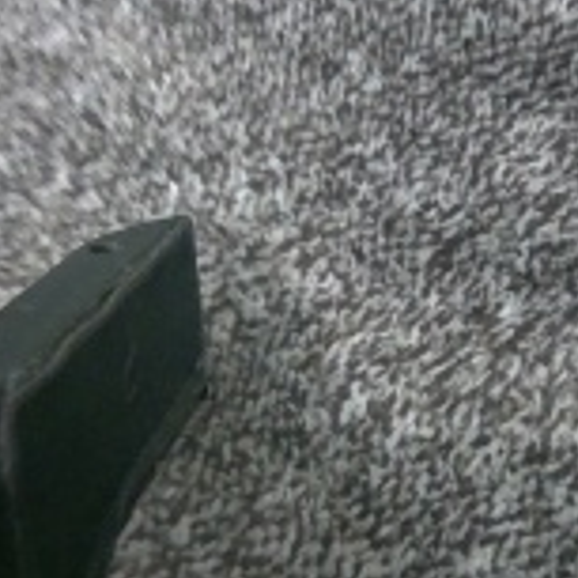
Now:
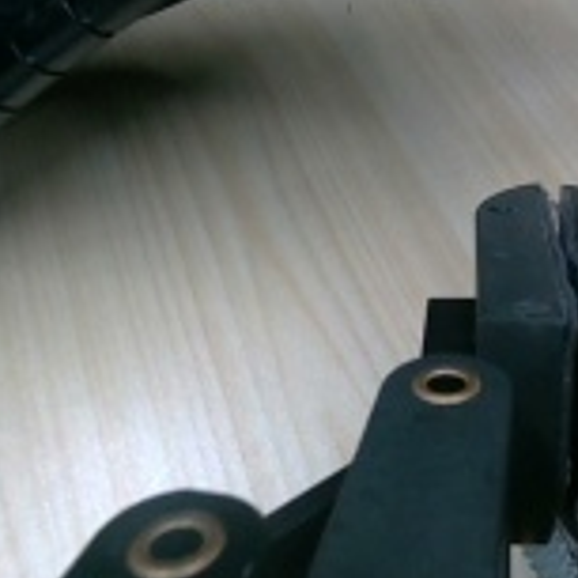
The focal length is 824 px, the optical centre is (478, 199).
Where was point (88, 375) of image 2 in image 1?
out of view
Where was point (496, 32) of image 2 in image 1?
out of view
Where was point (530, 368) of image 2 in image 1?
on the gripper
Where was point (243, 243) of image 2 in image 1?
out of view
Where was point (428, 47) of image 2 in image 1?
out of view
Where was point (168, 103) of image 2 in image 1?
out of view
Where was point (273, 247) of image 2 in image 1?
out of view
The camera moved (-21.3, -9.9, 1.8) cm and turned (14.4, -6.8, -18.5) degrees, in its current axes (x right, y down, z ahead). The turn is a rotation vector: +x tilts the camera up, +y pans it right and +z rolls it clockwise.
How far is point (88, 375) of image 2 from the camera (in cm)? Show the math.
Match in image 1: out of view, so can't triangulate
Depth ~ 15.9 cm
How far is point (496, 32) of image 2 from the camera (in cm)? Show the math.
Match in image 1: out of view, so can't triangulate
Depth ~ 21.7 cm
